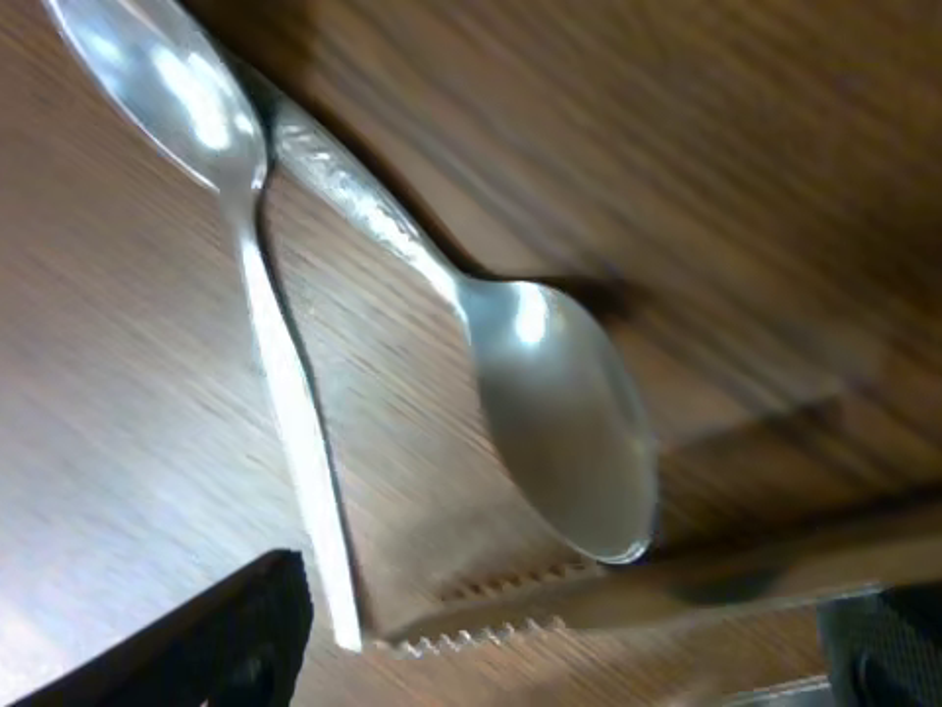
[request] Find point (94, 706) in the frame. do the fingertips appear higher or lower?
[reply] higher
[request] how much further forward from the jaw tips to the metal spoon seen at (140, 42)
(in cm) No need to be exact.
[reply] 4
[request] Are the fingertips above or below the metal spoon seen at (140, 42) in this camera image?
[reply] below
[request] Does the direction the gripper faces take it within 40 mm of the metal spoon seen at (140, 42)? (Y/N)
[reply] N
